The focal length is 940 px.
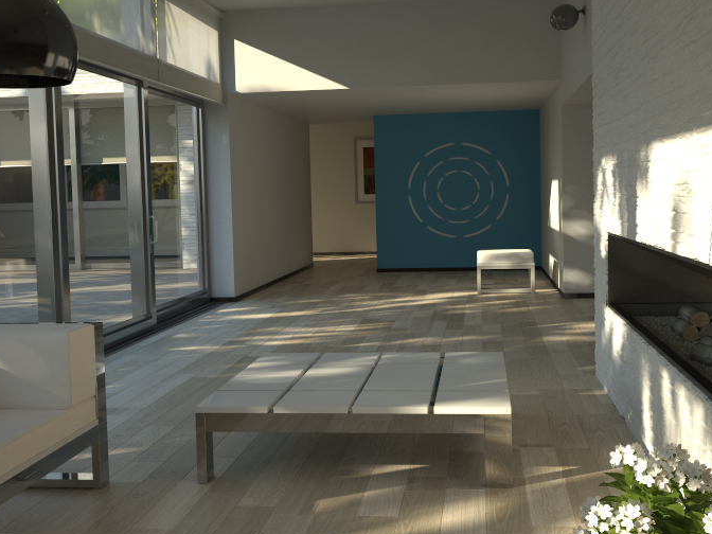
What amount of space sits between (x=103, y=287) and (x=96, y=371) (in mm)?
3549

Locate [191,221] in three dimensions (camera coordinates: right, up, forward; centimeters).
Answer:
(-167, 46, 952)

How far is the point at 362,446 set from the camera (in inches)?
165

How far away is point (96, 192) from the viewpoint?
6.96 metres

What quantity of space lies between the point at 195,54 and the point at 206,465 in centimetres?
598

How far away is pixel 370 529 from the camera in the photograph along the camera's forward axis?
316 cm

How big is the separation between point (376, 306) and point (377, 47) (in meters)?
2.66

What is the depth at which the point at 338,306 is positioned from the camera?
934 centimetres

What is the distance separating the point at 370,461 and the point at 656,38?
203 cm

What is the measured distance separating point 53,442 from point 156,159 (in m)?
5.53

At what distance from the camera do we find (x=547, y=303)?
916cm

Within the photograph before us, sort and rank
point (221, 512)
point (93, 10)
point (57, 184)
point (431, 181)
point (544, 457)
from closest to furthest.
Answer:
point (221, 512)
point (544, 457)
point (57, 184)
point (93, 10)
point (431, 181)

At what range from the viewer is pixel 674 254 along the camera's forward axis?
10.9 feet

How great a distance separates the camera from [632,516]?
73.0 inches

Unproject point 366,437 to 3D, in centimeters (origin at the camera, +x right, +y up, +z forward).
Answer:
(5, -78, 434)

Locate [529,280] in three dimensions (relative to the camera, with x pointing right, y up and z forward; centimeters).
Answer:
(195, -15, 1057)

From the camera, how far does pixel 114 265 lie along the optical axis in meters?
7.29

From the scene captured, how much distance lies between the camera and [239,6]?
376 inches

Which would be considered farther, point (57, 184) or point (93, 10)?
point (93, 10)

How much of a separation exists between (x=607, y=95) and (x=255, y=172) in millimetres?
6619

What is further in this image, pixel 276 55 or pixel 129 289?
pixel 276 55

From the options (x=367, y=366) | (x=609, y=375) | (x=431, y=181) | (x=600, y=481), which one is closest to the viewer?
(x=600, y=481)

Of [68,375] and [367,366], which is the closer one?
[68,375]
